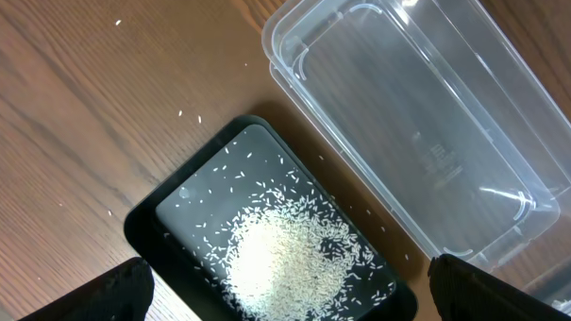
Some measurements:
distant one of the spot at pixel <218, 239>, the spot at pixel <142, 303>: the spot at pixel <218, 239>
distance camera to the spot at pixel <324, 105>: 32.2 cm
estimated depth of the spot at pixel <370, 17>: 31.0 cm
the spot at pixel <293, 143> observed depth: 32.9 cm
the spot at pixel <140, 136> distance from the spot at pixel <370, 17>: 27.4 cm
